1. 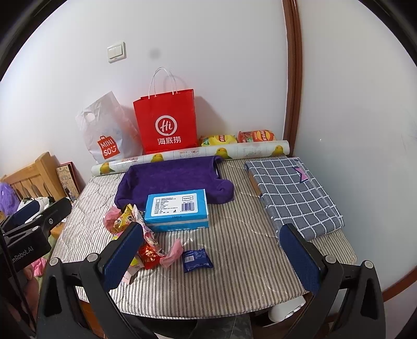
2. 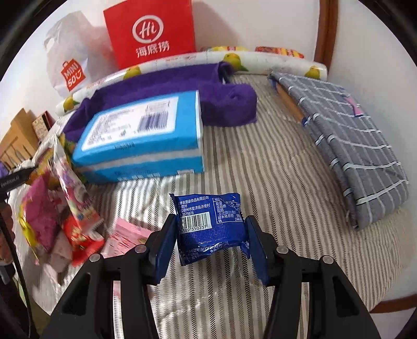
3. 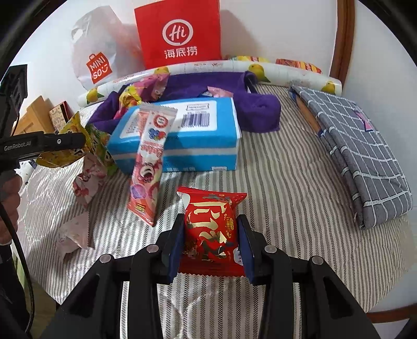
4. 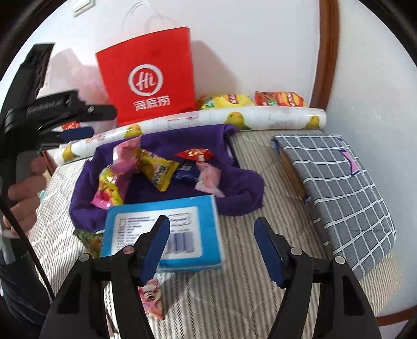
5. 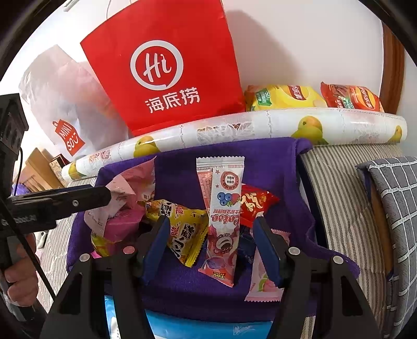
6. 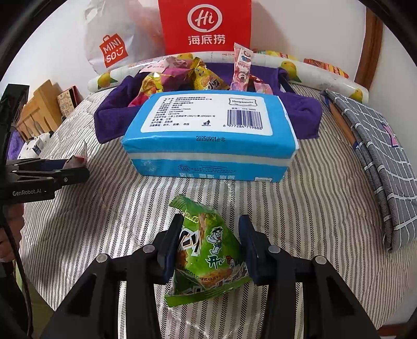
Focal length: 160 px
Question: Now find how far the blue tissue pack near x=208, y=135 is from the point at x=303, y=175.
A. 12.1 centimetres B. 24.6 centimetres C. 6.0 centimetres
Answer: A

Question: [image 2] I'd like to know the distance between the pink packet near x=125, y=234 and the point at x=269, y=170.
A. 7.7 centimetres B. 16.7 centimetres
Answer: B

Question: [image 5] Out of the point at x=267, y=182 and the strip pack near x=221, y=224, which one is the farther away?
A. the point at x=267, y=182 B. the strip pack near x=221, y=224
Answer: A

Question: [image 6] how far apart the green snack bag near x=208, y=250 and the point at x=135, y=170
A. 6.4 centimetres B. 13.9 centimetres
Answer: B

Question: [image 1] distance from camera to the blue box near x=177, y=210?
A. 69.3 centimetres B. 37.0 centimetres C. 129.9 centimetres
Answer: B

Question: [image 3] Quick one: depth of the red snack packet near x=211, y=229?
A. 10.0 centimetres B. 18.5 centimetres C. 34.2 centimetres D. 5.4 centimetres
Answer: A

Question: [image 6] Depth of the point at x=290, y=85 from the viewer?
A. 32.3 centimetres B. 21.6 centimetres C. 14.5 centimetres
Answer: A

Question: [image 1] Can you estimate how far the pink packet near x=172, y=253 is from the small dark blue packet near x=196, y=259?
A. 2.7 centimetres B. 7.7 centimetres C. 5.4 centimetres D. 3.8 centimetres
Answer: C

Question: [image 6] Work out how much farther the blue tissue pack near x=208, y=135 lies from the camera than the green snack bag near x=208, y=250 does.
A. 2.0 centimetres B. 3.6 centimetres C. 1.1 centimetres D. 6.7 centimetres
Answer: B

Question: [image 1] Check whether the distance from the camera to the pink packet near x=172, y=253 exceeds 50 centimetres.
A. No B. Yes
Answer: A

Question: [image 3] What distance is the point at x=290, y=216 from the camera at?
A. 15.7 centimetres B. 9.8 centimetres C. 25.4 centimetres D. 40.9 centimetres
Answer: A

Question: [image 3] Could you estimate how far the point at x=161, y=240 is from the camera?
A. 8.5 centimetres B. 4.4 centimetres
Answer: A

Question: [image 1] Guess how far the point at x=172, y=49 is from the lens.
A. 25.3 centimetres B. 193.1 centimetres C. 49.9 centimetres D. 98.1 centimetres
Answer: C

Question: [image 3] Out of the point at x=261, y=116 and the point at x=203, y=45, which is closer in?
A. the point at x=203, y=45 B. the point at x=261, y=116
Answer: B

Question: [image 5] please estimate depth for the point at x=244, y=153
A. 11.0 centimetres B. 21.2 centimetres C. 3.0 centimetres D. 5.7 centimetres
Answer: B

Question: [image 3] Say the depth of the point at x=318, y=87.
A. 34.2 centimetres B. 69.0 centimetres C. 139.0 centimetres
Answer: A

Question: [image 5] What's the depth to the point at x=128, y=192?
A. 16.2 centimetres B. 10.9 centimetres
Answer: A

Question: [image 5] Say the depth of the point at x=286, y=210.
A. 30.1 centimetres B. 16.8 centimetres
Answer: B

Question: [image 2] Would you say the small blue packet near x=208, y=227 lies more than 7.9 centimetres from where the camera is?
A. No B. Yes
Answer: B

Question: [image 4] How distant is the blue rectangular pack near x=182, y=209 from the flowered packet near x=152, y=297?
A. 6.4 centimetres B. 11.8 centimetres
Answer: B

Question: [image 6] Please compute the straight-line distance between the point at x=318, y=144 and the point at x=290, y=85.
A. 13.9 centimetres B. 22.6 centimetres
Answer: B

